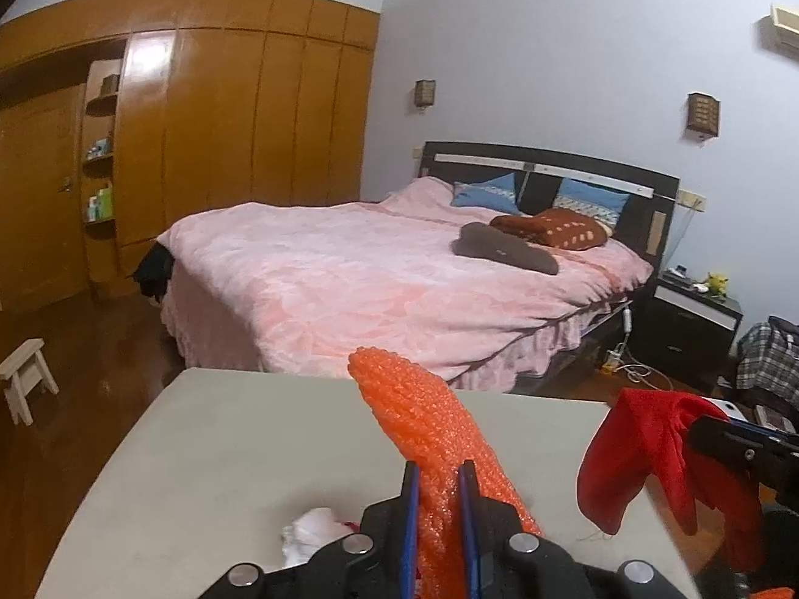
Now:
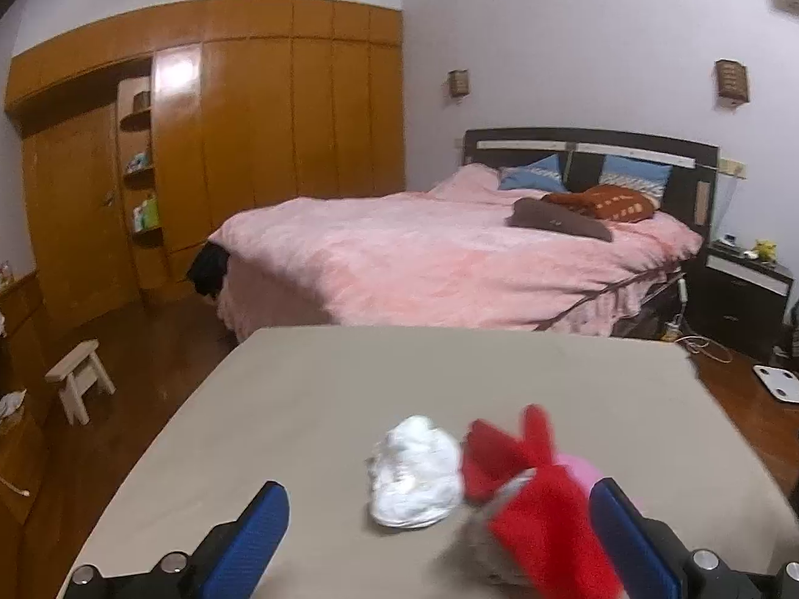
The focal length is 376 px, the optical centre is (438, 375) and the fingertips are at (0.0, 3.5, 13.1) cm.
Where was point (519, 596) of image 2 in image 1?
out of view
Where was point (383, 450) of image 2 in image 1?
[291, 536]
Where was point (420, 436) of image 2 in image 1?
[323, 530]
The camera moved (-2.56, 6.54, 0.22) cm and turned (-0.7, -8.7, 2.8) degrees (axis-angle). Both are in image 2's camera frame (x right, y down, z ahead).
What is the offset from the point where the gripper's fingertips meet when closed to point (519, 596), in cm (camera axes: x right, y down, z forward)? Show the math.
Same point in image 1: out of view, so can't triangulate
Estimated depth: about 17.6 cm
Right of the camera: about 4.5 cm
Down from the camera: about 12.2 cm
Offset = (right, down, depth) - fingertips = (4.5, 12.2, 17.6) - (0.0, 3.5, 13.1) = (4.5, 8.7, 4.5) cm
Would closing now pinch that exact spot? no
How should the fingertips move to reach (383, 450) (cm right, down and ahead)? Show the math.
Same point in image 1: (291, 536)
Lens distortion: too large to triangulate
Estimated depth: about 24.8 cm
Right of the camera: about -3.7 cm
Down from the camera: about 5.1 cm
Offset = (right, down, depth) - fingertips = (-3.7, 5.1, 24.8) - (0.0, 3.5, 13.1) = (-3.7, 1.6, 11.7) cm
Would closing now pinch that exact spot? no
